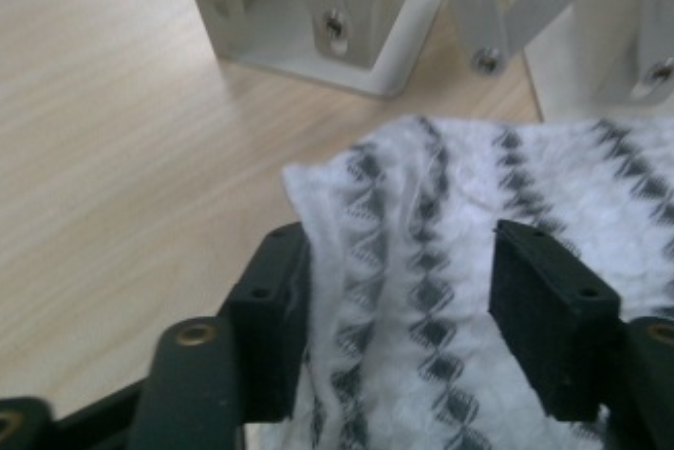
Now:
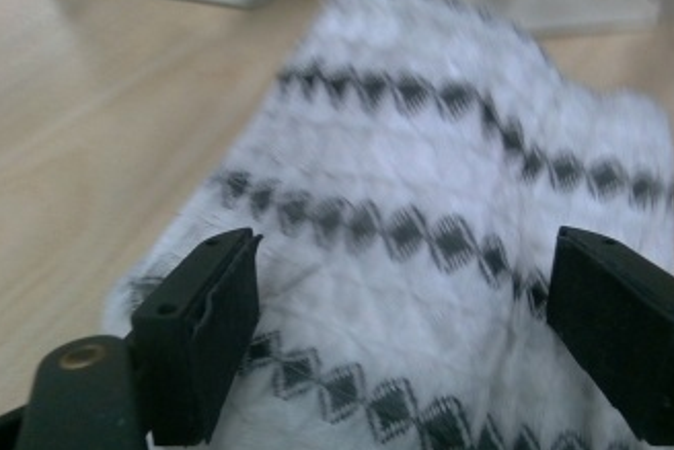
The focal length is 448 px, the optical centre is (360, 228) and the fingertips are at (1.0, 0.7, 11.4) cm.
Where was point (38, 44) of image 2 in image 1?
[212, 112]
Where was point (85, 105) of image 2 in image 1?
[242, 172]
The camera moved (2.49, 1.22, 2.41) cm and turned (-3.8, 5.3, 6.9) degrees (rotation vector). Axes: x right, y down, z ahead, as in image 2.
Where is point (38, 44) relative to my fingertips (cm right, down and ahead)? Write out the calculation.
Match in image 1: (212, 112)
Lens distortion: small
With the camera's turn undone = (212, 112) rotated by (3.8, -5.3, -6.9) degrees = (146, 97)
Shift in x = 146 − 38 = 108 px
Pixels from centre = 146 − 360 = -214 px
Depth = (focal length × move right − pixels from centre × move ahead) / shift = (448 × 2.49 − (-214) × 2.41) / 108 = (1115.52 − (-515.74)) / 108 = 1631.26 / 108 = 15.1 cm
Right of the camera ≈ -11.0 cm
Down from the camera ≈ -6.3 cm
From the fingertips = (right, down, depth) − fingertips = (-11.0, -6.3, 15.1) − (1.0, 0.7, 11.4) = (-12.0, -7.0, 3.7) cm
Would closing now pinch that exact spot? no
